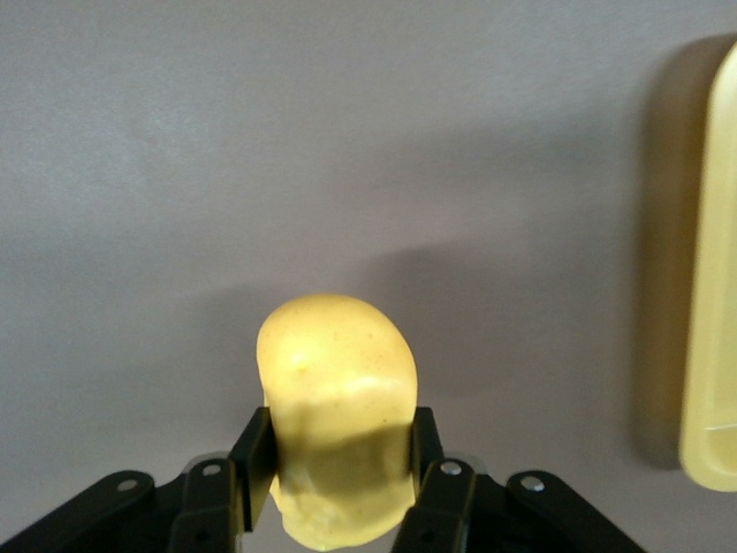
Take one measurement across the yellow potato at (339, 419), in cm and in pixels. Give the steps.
Real size ≈ 4.7 cm
Endpoints: (274, 427), (413, 412)
Apparent size = √((413 − 274)² + (427 − 412)²) = 140 px
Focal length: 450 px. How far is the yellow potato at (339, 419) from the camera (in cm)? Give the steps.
Depth = focal length × real size / apparent size = 450 × 4.7 / 140 = 15.1 cm
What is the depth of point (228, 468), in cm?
11.6
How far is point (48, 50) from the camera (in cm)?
21.0
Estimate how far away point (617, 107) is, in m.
0.225
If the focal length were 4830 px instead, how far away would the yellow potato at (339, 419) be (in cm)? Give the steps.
Depth = focal length × real size / apparent size = 4830 × 4.7 / 140 = 162.2 cm
